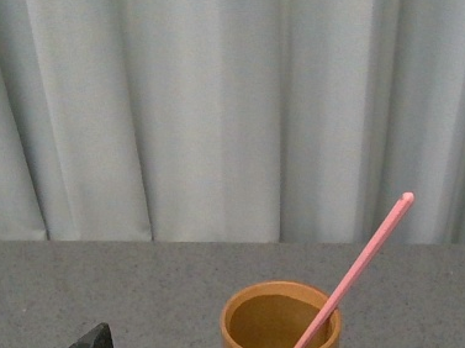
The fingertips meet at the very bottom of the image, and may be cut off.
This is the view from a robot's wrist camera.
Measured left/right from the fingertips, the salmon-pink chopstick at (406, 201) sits eight centimetres right.
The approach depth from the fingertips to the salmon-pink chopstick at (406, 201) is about nineteen centimetres.
